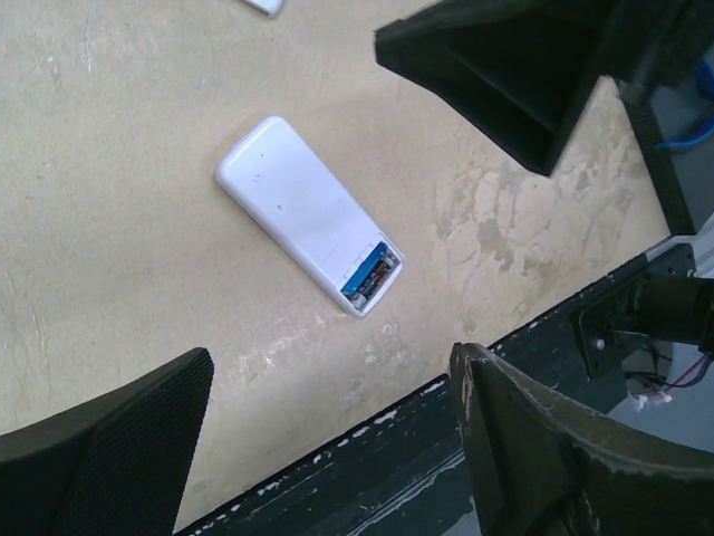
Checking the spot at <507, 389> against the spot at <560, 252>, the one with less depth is the spot at <507, 389>.
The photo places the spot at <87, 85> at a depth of 25cm.
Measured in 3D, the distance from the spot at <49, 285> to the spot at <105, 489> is 19cm.
